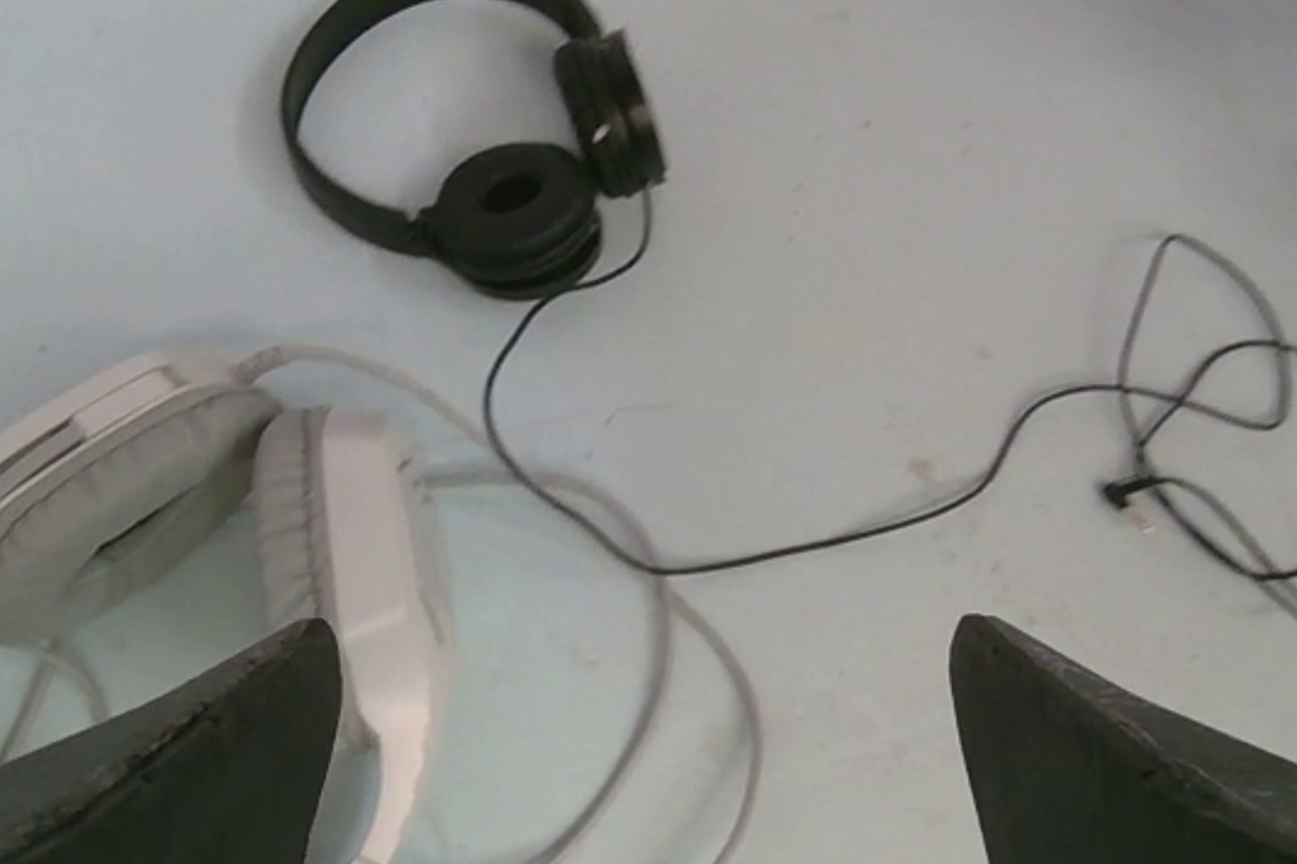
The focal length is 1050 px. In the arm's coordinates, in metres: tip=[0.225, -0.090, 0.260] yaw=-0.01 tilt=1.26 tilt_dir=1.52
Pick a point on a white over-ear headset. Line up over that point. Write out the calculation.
White over-ear headset: at (98, 490)
Going straight down, the gripper lands at: (556, 818)
Gap right in the image ≈ -0.143 m
Gap up in the image ≈ 0.082 m
Image right, in the arm's axes = (cos(yaw), sin(yaw)) = (cos(-0.01), sin(-0.01)) = (1.000, -0.010)
Image up, in the arm's axes = (-sin(yaw), cos(yaw)) = (0.010, 1.000)
Move = gap right * image right + gap up * image up = -0.143 * (1.000, -0.010) + 0.082 * (0.010, 1.000) = (-0.142, 0.083) m
New position = tip + move = (0.225, -0.090) + (-0.142, 0.083) = (0.083, -0.007) m
Length of the move = sqrt((-0.142)^2 + 0.083^2) = 0.164 m
Lined up already (within 0.02 m)? 0.164 >= 0.02, so no
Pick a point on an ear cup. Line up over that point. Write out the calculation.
Ear cup: at (514, 227)
Going straight down, the gripper lands at: (556, 818)
Gap right in the image ≈ -0.027 m
Gap up in the image ≈ 0.225 m
Image right, in the arm's axes = (cos(yaw), sin(yaw)) = (cos(-0.01), sin(-0.01)) = (1.000, -0.010)
Image up, in the arm's axes = (-sin(yaw), cos(yaw)) = (0.010, 1.000)
Move = gap right * image right + gap up * image up = -0.027 * (1.000, -0.010) + 0.225 * (0.010, 1.000) = (-0.025, 0.225) m
New position = tip + move = (0.225, -0.090) + (-0.025, 0.225) = (0.200, 0.135) m
Length of the move = sqrt((-0.025)^2 + 0.225^2) = 0.226 m
Lined up already (within 0.02 m)? 0.226 >= 0.02, so no
